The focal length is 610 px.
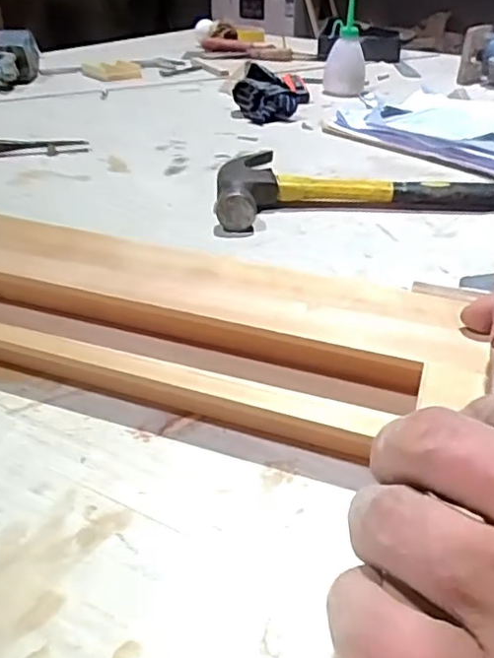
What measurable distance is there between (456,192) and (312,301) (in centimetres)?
28.9

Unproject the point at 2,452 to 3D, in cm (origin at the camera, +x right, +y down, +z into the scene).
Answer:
(-10.3, 5.2, 26.4)

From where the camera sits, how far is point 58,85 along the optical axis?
89.0cm

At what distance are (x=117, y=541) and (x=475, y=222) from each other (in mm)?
407

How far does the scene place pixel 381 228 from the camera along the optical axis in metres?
0.486

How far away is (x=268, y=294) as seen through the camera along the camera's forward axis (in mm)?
297

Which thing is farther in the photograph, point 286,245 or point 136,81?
point 136,81

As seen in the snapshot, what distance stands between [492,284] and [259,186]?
23.8 centimetres

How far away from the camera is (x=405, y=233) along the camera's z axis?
1.571 ft

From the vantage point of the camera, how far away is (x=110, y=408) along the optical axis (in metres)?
0.290

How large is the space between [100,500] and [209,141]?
0.511 m

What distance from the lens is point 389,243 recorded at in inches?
18.31

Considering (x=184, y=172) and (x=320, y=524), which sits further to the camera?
(x=184, y=172)

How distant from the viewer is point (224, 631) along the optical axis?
0.647ft

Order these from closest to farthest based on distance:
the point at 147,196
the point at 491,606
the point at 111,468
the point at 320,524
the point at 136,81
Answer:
1. the point at 491,606
2. the point at 320,524
3. the point at 111,468
4. the point at 147,196
5. the point at 136,81

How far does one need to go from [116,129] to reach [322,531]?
0.577 m

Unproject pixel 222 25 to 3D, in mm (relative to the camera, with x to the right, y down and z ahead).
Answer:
(-48, -594, 1177)

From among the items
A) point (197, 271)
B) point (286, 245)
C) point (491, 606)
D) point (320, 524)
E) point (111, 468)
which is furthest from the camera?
point (286, 245)

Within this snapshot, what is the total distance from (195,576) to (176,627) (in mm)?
19

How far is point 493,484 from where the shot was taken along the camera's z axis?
5.45 inches

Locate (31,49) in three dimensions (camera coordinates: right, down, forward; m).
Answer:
(-0.315, -0.409, 0.898)

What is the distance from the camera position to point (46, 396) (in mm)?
296
